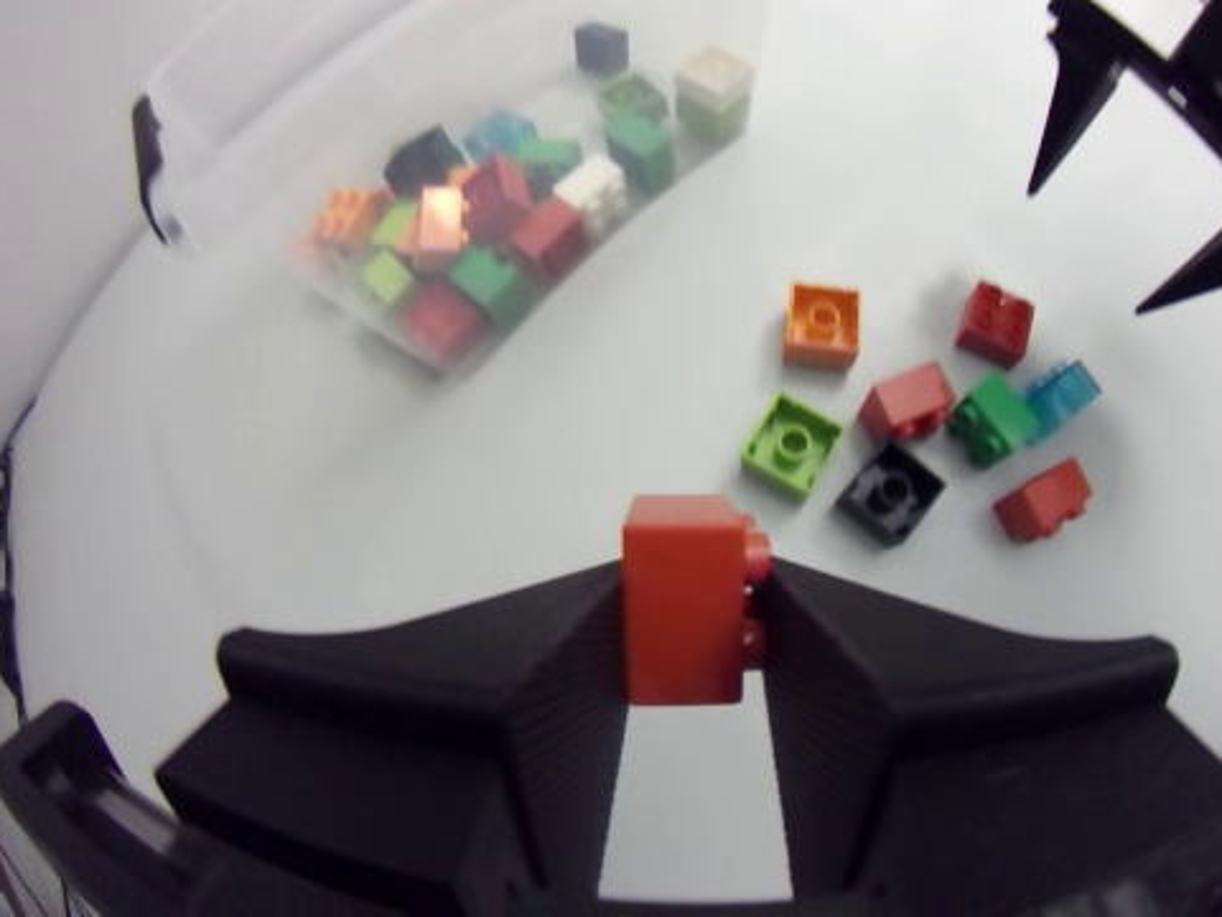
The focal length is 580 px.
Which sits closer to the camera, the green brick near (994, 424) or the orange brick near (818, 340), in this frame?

The nearer one is the green brick.

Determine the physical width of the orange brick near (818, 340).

3.2 centimetres, roughly.

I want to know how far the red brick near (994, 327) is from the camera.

About 24.0 centimetres.

